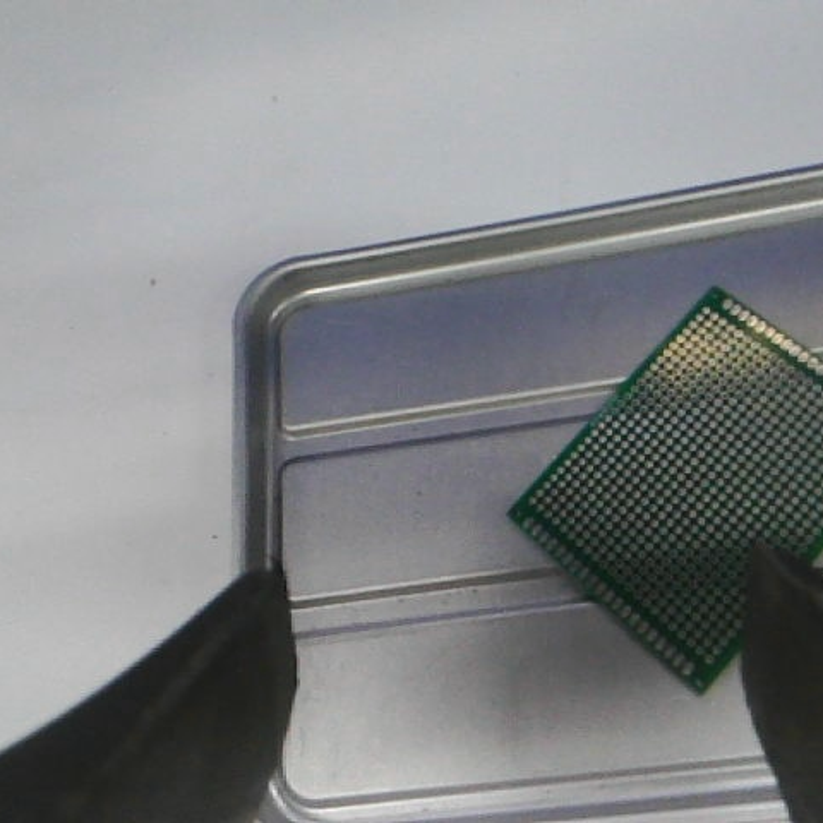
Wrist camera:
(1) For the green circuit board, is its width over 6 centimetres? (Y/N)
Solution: Y
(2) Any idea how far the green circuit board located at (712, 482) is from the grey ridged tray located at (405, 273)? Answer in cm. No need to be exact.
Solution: 10 centimetres
